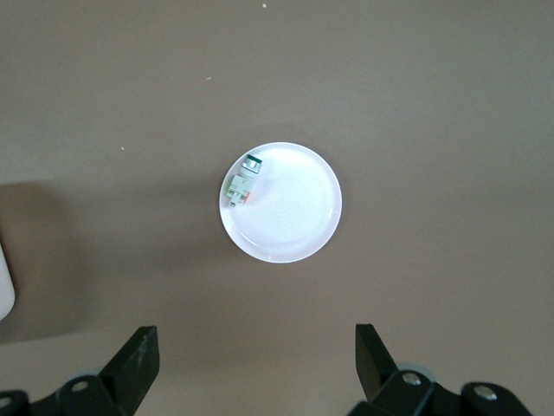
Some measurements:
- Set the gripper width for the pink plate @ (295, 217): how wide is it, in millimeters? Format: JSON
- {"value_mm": 187}
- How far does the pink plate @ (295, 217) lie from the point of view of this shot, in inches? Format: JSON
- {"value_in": 20.7}
